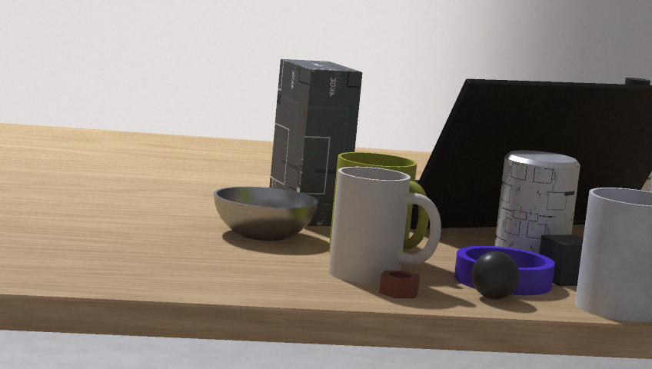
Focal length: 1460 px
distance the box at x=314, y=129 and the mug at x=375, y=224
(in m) 0.24 m.
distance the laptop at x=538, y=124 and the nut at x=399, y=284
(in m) 0.35 m.
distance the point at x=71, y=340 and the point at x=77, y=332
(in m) 2.26 m.
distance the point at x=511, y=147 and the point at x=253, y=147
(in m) 0.55 m.
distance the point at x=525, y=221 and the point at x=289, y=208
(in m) 0.23 m.
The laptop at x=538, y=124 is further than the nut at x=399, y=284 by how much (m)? 0.27 m.
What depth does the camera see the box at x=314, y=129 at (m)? 1.52 m.
